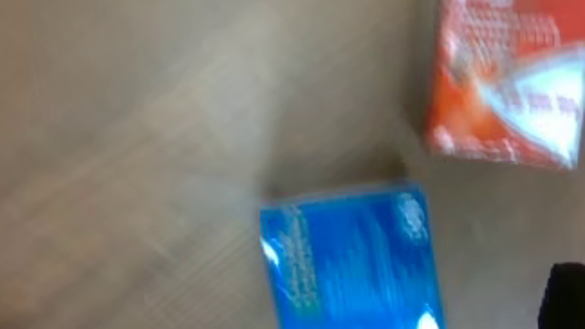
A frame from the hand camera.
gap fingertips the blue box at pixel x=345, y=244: 195 mm
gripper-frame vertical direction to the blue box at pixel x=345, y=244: down
